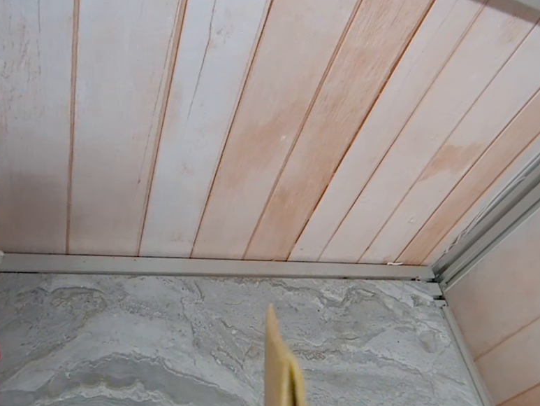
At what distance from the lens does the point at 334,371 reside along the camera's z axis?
1.750ft

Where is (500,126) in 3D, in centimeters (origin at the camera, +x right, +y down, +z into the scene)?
(26.9, -7.9, 56.5)

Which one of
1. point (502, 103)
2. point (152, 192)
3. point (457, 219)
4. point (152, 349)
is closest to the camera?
point (152, 349)

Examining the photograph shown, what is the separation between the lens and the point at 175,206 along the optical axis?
0.529 m

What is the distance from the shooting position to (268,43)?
0.428m

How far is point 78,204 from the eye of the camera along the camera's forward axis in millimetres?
491

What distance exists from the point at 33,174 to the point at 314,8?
28.8cm

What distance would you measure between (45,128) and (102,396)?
0.230 meters

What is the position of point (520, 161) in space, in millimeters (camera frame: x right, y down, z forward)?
(324, -46, 617)

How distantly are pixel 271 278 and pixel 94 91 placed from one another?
28.6 cm

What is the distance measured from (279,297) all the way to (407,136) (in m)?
0.229

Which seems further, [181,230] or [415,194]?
[415,194]

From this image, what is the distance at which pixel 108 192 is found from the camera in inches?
19.35

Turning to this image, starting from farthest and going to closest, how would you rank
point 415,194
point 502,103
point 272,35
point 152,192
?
point 415,194 → point 502,103 → point 152,192 → point 272,35

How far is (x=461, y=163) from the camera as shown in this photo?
595mm

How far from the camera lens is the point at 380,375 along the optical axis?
55.5 centimetres

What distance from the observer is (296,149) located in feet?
1.693

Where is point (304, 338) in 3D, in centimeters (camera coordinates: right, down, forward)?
(4.1, 15.5, 54.9)

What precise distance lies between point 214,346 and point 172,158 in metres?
0.190

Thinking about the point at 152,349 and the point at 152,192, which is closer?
the point at 152,349

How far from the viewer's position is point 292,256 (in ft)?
2.105

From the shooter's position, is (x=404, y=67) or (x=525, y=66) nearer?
(x=404, y=67)

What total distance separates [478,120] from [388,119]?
114 mm
